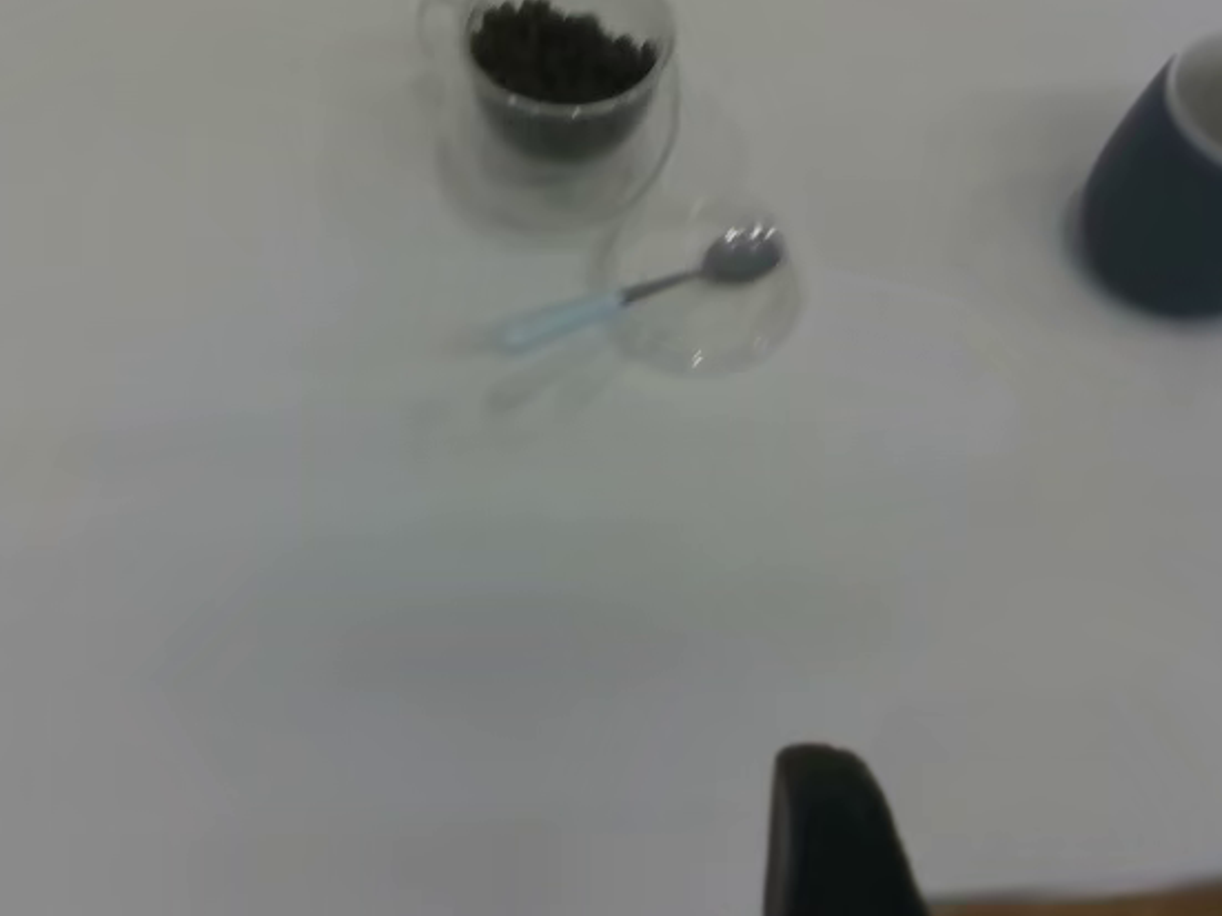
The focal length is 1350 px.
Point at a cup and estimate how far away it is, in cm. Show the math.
Pixel: (1165, 216)
Edges: (1165, 67), (1165, 313)
Apparent size = 313 - 67 = 246 px
Physical size ≈ 10.3 cm
Depth = focal length × physical size / apparent size = 1350 × 10.3 / 246 = 56.5 cm
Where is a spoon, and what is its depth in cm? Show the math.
Pixel: (746, 253)
Edges: (499, 335), (781, 241)
Apparent size = √((781 - 499)² + (335 - 241)²) = 297 px
Physical size ≈ 13.1 cm
Depth = focal length × physical size / apparent size = 1350 × 13.1 / 297 = 59.5 cm
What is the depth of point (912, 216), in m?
0.61
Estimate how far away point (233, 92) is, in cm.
63.2
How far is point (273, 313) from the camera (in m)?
0.58
